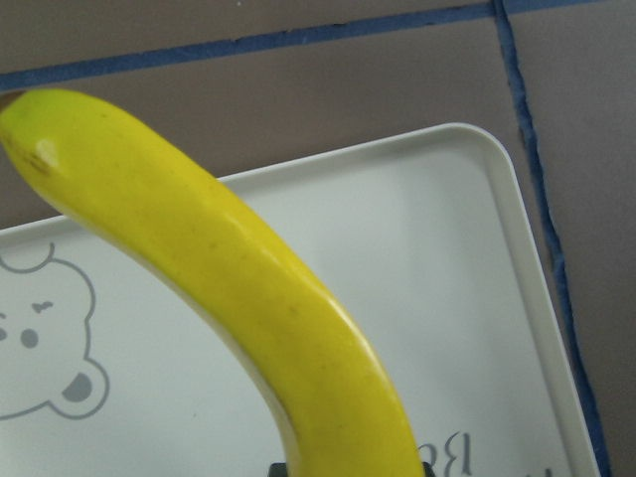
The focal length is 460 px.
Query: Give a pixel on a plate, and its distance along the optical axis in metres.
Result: (467, 297), 0.28 metres
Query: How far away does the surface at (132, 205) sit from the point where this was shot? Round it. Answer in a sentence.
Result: The camera sees the surface at (132, 205) at a depth of 0.10 metres.
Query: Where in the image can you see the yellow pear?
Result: The camera can't see the yellow pear from here.
